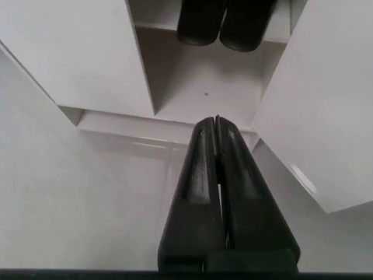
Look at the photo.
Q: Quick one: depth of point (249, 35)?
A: 16.8 inches.
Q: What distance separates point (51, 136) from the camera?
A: 30.6 inches.
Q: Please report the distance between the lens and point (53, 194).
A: 27.5 inches.
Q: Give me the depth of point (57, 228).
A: 26.7 inches.
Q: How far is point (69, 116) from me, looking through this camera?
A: 29.5 inches.
